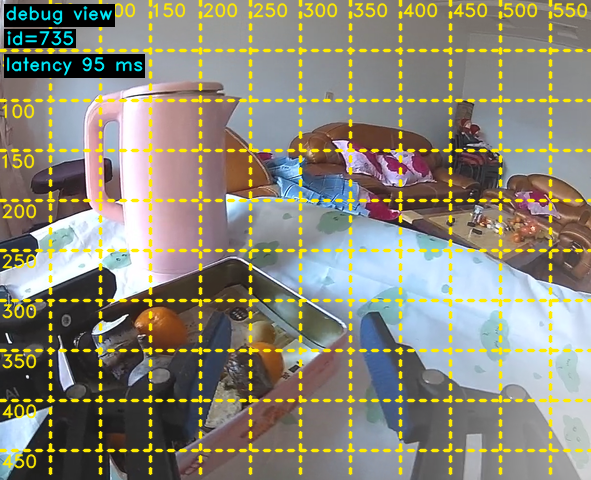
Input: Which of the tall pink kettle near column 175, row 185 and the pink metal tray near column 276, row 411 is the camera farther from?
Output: The tall pink kettle is more distant.
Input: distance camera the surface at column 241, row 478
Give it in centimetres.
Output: I'd say 14.3 cm.
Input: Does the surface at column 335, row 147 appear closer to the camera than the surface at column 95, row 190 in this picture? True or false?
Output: false
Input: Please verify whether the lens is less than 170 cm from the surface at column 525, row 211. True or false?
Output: false
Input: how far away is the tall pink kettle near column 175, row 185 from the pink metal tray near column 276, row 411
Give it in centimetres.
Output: It's about 24.3 cm.
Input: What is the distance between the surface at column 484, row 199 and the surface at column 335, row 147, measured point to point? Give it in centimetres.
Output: Looks like 188.0 cm.
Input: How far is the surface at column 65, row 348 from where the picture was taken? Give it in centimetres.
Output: It's roughly 16.5 cm from the lens.
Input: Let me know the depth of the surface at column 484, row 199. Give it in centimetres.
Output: Somewhere near 287.0 cm.
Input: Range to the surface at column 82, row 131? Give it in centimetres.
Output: Approximately 172.3 cm.
